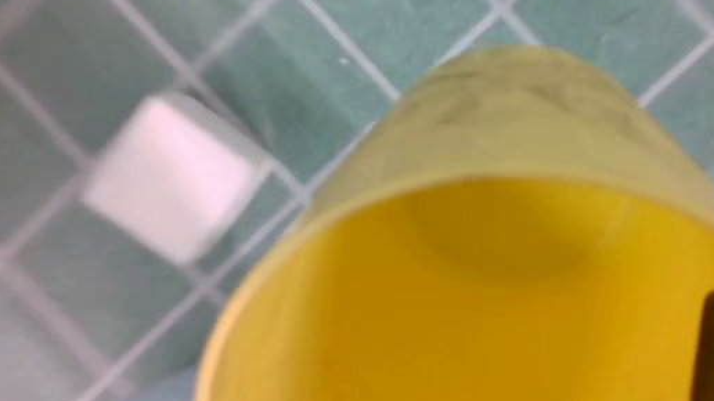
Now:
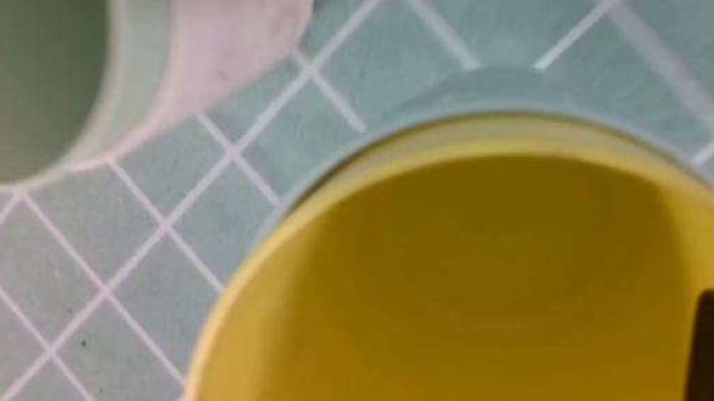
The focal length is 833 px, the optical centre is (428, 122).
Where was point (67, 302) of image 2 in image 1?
out of view
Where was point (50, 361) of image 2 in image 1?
out of view
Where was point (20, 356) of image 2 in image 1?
out of view
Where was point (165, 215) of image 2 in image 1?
out of view
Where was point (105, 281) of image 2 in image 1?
out of view
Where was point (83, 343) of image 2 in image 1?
out of view
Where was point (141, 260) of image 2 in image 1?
out of view
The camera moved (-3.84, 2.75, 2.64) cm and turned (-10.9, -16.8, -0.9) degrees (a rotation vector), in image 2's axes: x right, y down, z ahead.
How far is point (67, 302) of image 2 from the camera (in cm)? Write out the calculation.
Match in image 1: out of view, so can't triangulate
Estimated depth ~ 35.9 cm
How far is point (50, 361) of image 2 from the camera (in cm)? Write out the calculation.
Match in image 1: out of view, so can't triangulate
Estimated depth ~ 36.7 cm
